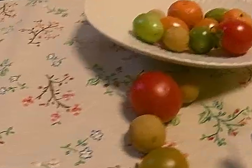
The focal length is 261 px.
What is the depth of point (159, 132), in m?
0.170
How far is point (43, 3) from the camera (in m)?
0.337
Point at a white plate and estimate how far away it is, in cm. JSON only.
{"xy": [112, 13], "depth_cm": 26.9}
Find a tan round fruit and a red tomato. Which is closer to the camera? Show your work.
Tan round fruit: pixel (147, 133), depth ≈ 17.0 cm
Red tomato: pixel (237, 36), depth ≈ 21.0 cm
Compare the depths: 17.0 < 21.0
Closer: tan round fruit
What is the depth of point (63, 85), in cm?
22.5
